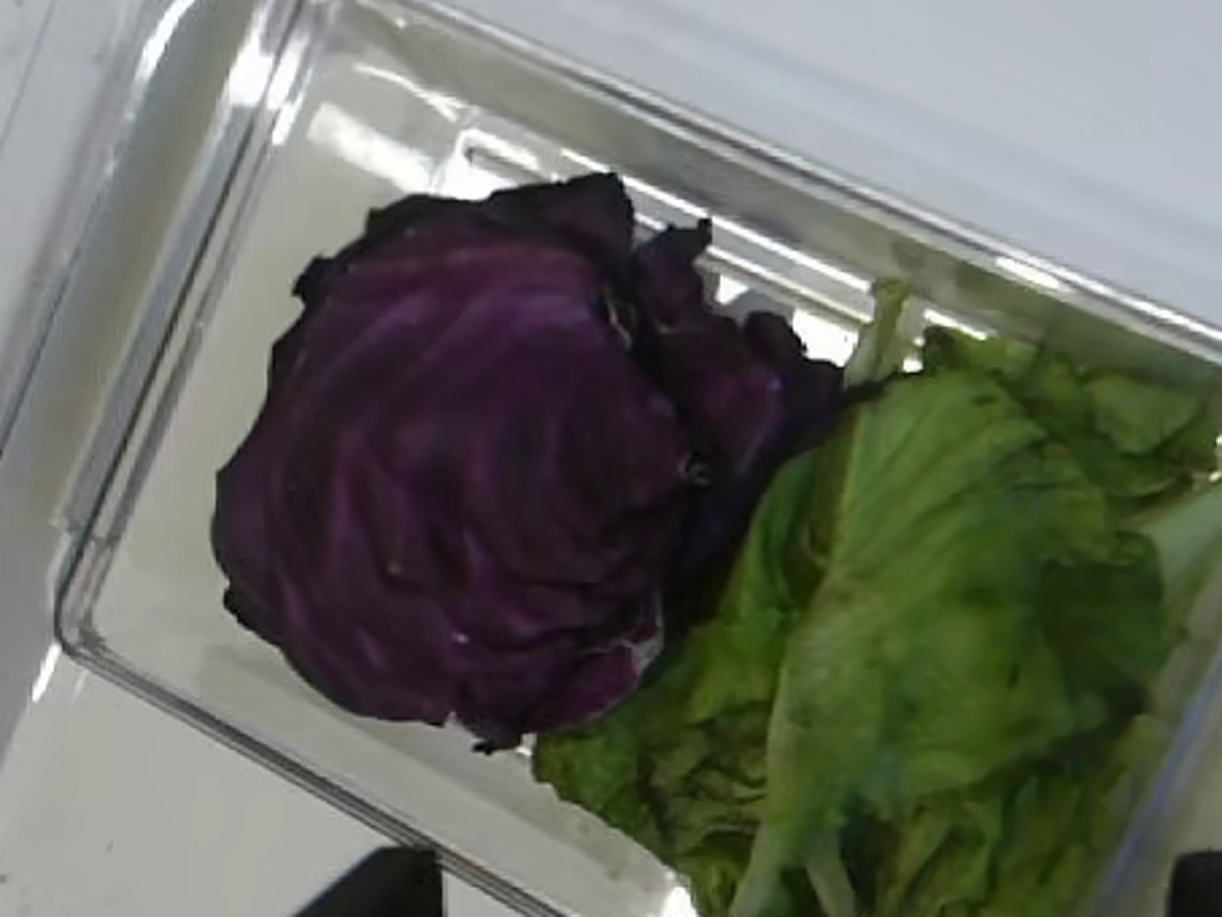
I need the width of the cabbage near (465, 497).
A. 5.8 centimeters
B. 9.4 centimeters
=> B.
